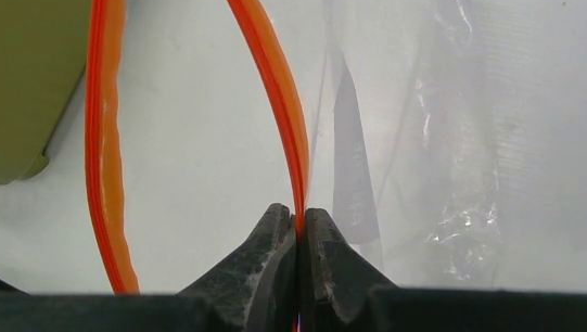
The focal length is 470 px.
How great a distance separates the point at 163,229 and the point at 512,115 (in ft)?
1.052

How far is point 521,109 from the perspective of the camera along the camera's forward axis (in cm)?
33.9

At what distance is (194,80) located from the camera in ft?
1.476

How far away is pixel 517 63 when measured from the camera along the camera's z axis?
1.124ft

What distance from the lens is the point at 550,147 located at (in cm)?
32.9

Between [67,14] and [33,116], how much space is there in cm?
10.9

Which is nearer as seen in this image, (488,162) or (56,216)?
(488,162)

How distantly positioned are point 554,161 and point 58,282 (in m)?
0.479

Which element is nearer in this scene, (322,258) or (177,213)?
(322,258)

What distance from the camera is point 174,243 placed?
0.442m

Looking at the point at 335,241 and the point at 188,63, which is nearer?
the point at 335,241

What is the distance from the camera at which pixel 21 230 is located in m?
0.519

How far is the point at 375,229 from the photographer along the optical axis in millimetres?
371

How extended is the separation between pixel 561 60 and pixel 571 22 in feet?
0.095

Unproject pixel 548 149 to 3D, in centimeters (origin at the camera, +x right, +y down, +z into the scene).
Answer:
(18.3, -1.2, 33.0)

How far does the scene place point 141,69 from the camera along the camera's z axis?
18.70 inches

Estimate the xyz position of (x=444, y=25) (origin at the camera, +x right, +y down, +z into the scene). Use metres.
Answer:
(0.120, -0.112, 0.365)

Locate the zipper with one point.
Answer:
(256, 39)
